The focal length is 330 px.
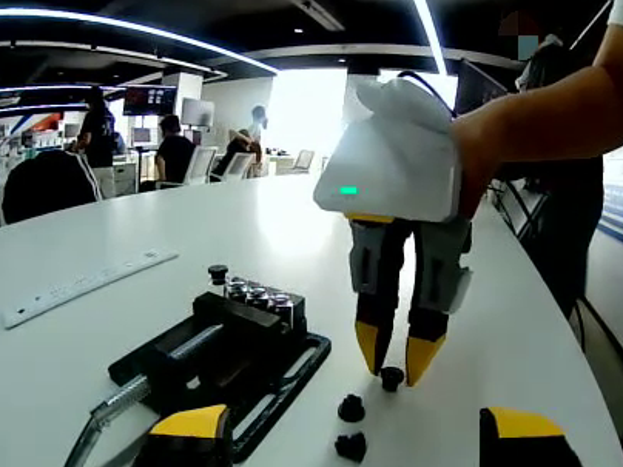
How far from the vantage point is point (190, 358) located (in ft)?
0.659

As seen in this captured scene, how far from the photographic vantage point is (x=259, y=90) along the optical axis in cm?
603.9

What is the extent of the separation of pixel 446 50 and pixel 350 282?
4.936m

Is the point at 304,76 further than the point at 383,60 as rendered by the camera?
Yes

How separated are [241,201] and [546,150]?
0.869 meters

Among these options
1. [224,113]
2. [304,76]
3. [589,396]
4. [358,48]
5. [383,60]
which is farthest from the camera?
[224,113]

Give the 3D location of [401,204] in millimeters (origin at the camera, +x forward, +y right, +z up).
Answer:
(159, 45, 15)

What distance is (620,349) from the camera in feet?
4.512

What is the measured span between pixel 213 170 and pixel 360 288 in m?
3.480

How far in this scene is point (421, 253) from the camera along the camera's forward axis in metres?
0.204

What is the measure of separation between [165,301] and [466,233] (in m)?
0.313

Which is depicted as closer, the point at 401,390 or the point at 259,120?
the point at 401,390

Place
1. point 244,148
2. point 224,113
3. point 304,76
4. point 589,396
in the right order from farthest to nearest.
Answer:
point 224,113 > point 304,76 > point 244,148 > point 589,396

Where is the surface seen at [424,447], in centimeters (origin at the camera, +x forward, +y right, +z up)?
(16.7, 6.8, -13.7)

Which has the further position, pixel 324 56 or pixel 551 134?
pixel 324 56

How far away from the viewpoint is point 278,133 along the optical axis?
6.021 meters

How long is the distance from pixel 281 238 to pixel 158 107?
10.818 feet

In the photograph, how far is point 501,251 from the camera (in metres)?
0.669

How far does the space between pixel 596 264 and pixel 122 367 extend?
10.429 feet

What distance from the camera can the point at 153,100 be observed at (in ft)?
10.016

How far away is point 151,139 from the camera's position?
11.088 ft

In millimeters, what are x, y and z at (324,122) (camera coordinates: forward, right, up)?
(5651, 182, 1996)

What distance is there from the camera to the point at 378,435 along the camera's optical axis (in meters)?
0.180
